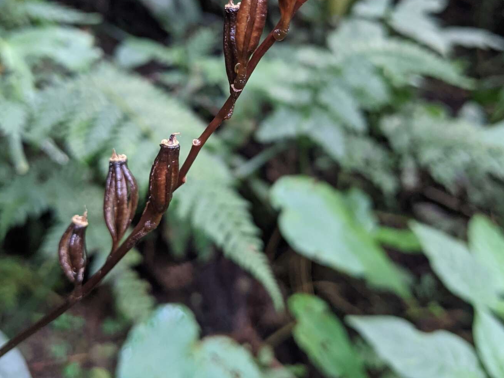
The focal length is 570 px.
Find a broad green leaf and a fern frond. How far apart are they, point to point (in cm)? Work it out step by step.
Broad green leaf: pixel (425, 355), depth ≈ 24.9 cm
Fern frond: pixel (224, 220), depth ≈ 26.4 cm
Gap in the image plane ≈ 10.4 cm
Depth gap = 26.4 − 24.9 = 1.5 cm
Straight-line distance = √(gap in the image plane² + depth gap²) = √(10.4² + 1.5²) = 10.5 cm
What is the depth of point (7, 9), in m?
0.319
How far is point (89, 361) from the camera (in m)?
0.275
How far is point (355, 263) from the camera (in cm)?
30.5
